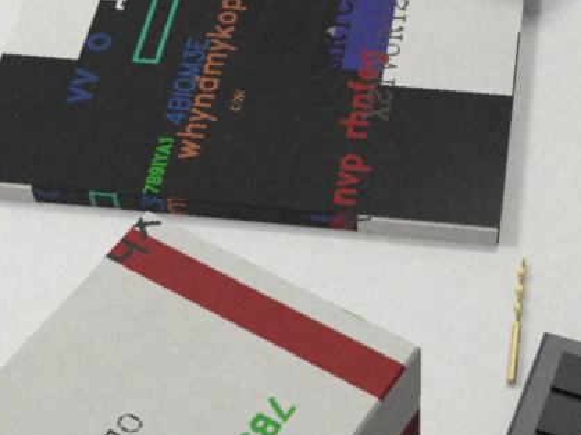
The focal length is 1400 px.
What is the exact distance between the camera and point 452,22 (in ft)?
2.055

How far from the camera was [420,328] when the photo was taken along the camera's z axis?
53.3 cm

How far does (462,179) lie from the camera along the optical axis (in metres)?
0.567

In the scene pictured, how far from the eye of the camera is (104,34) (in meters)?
0.635

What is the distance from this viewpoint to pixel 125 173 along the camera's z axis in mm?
581

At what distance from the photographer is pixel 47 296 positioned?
1.819 ft

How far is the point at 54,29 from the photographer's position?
639mm

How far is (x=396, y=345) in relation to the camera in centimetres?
29.5

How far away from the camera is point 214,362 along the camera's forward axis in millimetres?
295
